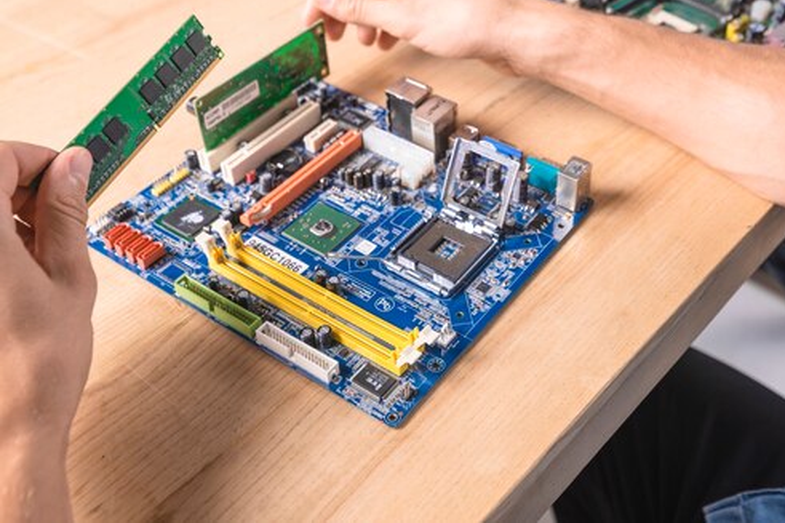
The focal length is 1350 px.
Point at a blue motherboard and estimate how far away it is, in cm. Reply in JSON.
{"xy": [354, 243], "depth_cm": 76.3}
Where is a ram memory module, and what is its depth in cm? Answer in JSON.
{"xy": [146, 103], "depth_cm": 75.8}
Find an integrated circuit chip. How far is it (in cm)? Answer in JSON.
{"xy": [322, 227], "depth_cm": 76.9}
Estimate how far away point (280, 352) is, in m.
0.71
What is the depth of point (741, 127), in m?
0.82
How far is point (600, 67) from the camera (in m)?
0.85
